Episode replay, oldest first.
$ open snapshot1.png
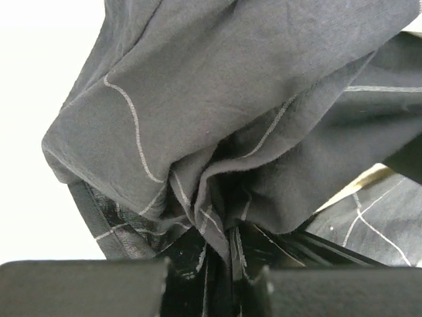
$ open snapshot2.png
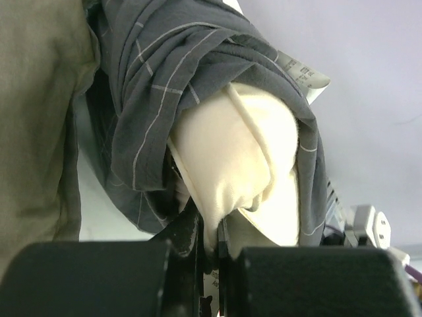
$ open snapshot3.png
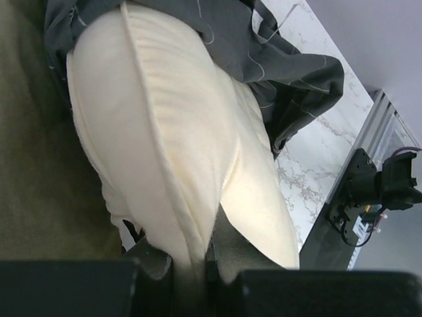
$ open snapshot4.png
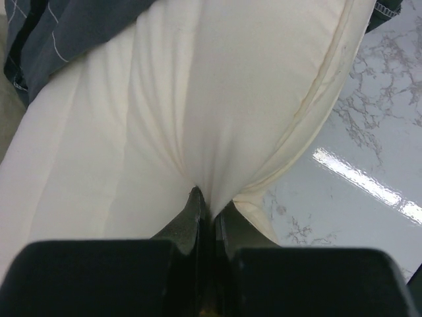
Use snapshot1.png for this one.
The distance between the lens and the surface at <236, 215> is 10 cm.
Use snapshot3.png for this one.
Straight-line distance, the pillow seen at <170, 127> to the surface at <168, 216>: 3 cm.
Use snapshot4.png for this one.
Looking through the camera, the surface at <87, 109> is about 20 cm away.
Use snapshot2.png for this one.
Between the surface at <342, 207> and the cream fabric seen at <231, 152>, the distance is 81 cm.
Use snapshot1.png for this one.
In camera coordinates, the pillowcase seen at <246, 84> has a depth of 8 cm.
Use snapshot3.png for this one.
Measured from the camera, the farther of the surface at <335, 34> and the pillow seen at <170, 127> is the surface at <335, 34>.
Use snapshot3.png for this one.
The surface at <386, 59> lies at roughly 74 cm from the camera.
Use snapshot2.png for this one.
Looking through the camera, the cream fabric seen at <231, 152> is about 11 cm away.
